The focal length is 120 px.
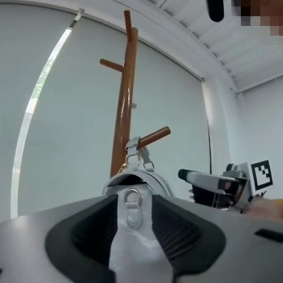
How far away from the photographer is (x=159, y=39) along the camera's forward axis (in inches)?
41.55

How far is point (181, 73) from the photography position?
1344 millimetres

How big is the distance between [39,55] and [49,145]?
58.4 cm

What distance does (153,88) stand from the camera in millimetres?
1009

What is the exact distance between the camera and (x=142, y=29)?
941 mm

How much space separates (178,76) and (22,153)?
60.22 inches

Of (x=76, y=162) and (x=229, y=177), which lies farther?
(x=76, y=162)

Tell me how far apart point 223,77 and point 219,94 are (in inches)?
21.74

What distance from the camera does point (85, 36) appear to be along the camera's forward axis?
0.705 meters

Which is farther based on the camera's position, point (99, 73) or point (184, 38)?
point (184, 38)

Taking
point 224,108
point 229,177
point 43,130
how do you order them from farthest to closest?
point 224,108
point 43,130
point 229,177

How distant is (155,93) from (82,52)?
669mm

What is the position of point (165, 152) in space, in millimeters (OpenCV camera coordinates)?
(187, 91, 964)

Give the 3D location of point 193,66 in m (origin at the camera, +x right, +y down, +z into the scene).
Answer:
(0.698, -0.986, 1.398)

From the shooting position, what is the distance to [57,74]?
57.9 cm

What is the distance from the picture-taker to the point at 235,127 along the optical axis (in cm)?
156.6

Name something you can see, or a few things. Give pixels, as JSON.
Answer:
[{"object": "metal ring", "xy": [131, 202]}]

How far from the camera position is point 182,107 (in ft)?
3.974
